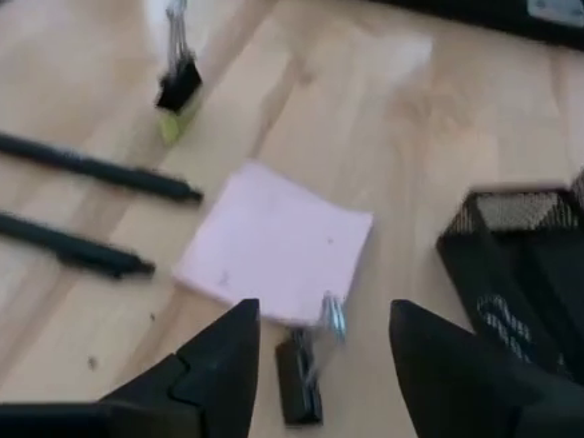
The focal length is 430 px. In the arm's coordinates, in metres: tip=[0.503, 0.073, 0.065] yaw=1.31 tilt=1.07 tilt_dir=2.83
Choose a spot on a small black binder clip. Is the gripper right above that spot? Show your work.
Small black binder clip: pixel (300, 362)
Spot straight below the gripper: (296, 399)
Offset right in the image ≈ 0.002 m
Offset up in the image ≈ 0.013 m
Image right, in the arm's axes = (cos(yaw), sin(yaw)) = (cos(1.31), sin(1.31)) = (0.258, 0.966)
Image up, in the arm's axes = (-sin(yaw), cos(yaw)) = (-0.966, 0.258)
Move = offset right × image right + offset up × image up = 0.002 × (0.258, 0.966) + 0.013 × (-0.966, 0.258) = (-0.012, 0.005) m
New position = tip + move = (0.503, 0.073) + (-0.012, 0.005) = (0.491, 0.078) m
Distance to move = √((-0.012)² + 0.005²) = 0.013 m
Lined up (within 0.02 m)? 0.013 < 0.02, so yes
